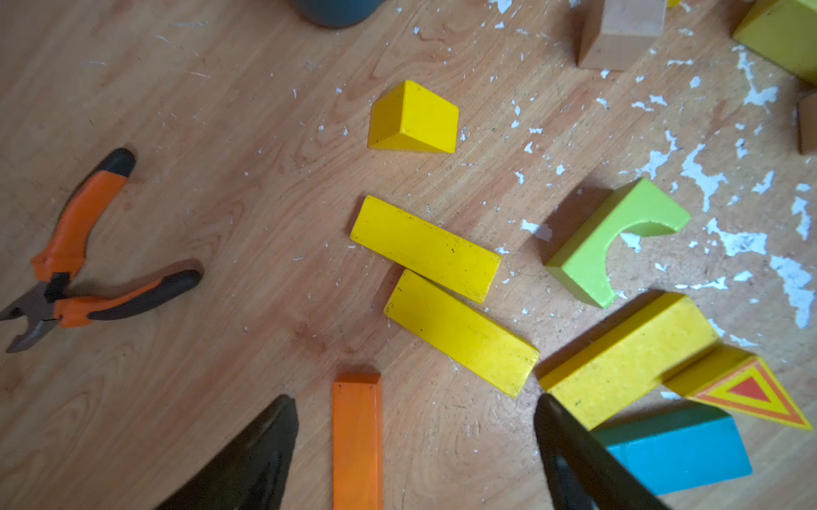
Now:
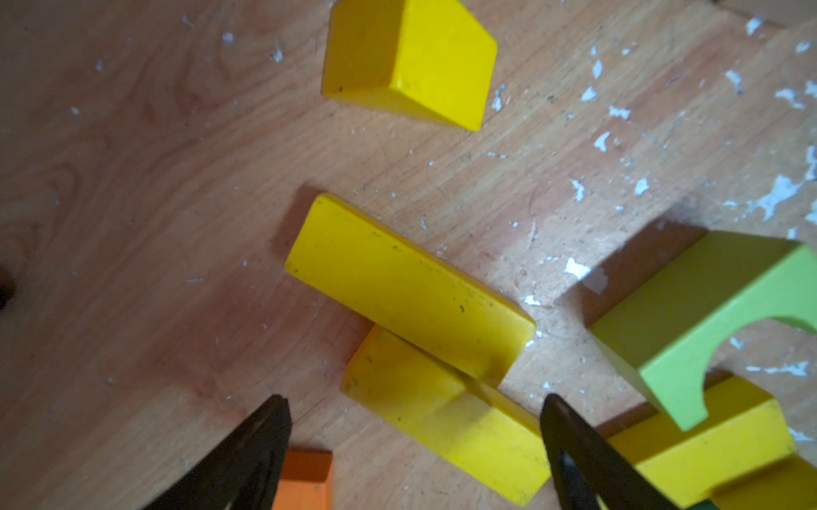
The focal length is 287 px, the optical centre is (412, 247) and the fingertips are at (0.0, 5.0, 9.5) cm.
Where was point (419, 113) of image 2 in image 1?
[419, 147]
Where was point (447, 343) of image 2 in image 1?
[446, 274]
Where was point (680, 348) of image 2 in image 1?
[584, 249]
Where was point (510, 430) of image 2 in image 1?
[496, 334]
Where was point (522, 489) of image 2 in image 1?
[512, 382]
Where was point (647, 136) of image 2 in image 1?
[556, 140]
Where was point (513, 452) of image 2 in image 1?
[501, 351]
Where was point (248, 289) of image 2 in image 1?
[328, 261]
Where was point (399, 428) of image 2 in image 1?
[421, 339]
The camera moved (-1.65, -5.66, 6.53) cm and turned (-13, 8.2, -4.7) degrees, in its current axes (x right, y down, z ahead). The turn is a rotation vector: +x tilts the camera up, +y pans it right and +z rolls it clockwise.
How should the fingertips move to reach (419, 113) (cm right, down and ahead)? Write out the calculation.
Same point in image 1: (419, 147)
Lens distortion: small, but non-square pixels can throw off triangulation
Estimated depth ≈ 9.5 cm
Right of the camera ≈ 0.2 cm
Down from the camera ≈ -4.1 cm
Offset = (right, down, depth) - fingertips = (0.2, -4.1, 9.5) - (0.0, 5.0, 9.5) = (0.2, -9.1, 0.0) cm
If I closed now, would that point be between the fingertips? no
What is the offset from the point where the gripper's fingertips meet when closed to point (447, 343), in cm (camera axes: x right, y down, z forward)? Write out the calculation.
Same point in image 1: (446, 274)
Lens distortion: small
Without the rotation = (446, 274) rotated by (13, -8.2, 4.7) degrees = (405, 210)
Shift in y = 210 - 343 = -133 px
Pixels from centre = 210 - 247 = -37 px
Depth = (focal length * move down - pixels from centre * move ahead) / shift = (287 * (-5.66) - (-37) * 6.53) / (-133) = (-1624.42 - (-241.61)) / (-133) = -1382.81 / (-133) = 10.4 cm
Right of the camera ≈ 1.3 cm
Down from the camera ≈ 3.3 cm
Offset = (right, down, depth) - fingertips = (1.3, 3.3, 10.4) - (0.0, 5.0, 9.5) = (1.3, -1.7, 0.9) cm
If I closed now, would that point be between the fingertips? no
